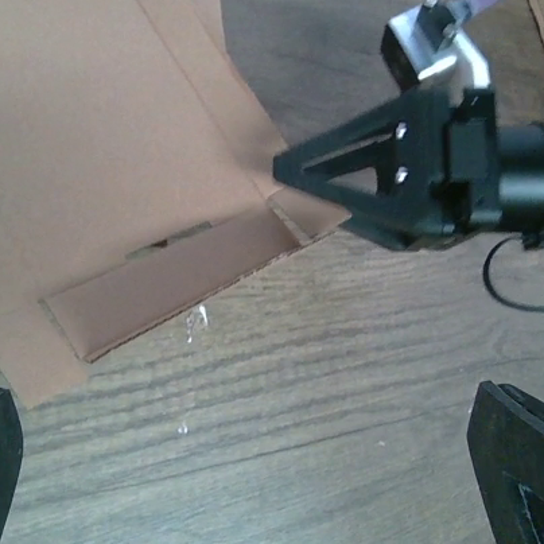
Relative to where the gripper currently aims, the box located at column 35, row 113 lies 4.1 inches to the left and 0.5 inches up.
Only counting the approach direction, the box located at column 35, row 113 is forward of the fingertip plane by 7.5 inches.
